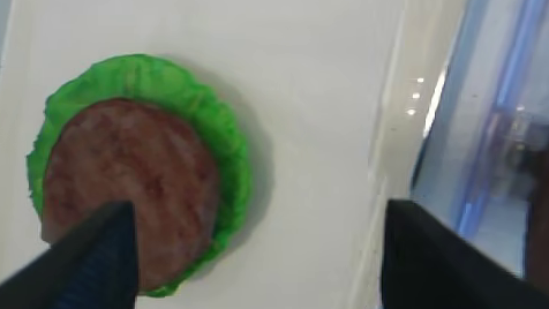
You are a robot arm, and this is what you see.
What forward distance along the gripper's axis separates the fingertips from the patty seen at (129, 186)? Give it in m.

0.126 m

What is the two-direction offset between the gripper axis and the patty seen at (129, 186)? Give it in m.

left: 0.059 m and down: 0.055 m

